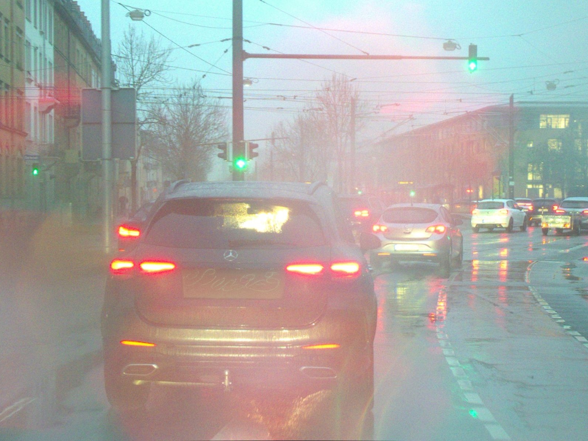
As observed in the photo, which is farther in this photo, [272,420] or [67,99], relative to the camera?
[67,99]

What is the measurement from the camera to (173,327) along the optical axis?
25.3 feet

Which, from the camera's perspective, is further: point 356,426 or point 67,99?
point 67,99

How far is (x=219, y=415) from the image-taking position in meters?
7.62

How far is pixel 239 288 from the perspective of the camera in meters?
7.70

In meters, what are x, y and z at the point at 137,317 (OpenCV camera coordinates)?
(-0.96, 0.59, 7.74)

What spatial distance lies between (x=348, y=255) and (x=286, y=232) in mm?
412

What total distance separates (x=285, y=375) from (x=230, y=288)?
0.63 m

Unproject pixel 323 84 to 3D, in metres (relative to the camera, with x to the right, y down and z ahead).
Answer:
(0.18, -0.82, 7.64)

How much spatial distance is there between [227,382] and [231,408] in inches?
6.9

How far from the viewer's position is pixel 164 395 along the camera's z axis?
7.65m

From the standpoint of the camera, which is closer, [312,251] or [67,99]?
[312,251]

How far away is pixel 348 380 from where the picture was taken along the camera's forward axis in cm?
758

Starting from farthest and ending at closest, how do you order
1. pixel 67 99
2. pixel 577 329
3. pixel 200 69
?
1. pixel 67 99
2. pixel 577 329
3. pixel 200 69

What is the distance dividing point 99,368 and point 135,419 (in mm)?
381

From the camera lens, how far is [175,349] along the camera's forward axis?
7.69 metres

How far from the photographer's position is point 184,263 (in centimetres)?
775

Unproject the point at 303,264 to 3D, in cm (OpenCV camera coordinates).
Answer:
(6, 27, 771)

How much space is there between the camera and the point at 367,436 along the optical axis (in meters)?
7.61

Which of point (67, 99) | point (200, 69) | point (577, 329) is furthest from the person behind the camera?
point (67, 99)

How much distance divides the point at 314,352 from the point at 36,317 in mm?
1729

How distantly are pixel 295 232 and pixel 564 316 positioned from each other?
9.71 m

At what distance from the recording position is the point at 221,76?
763 centimetres
